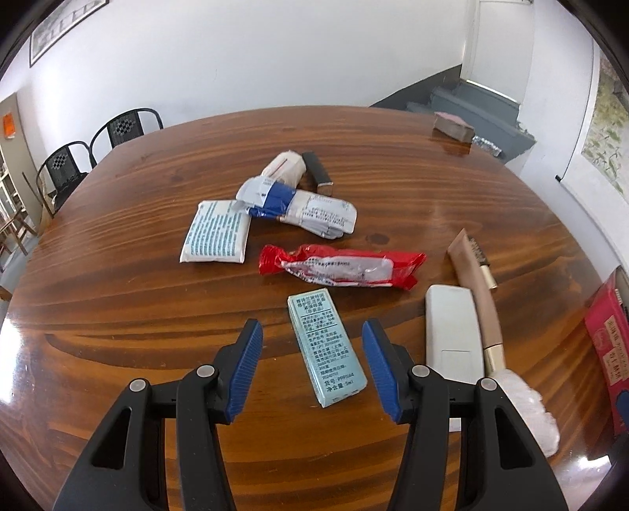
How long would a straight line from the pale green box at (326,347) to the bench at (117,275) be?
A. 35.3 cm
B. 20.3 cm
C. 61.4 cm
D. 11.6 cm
B.
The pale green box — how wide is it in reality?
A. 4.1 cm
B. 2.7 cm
B.
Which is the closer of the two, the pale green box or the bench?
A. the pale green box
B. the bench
A.
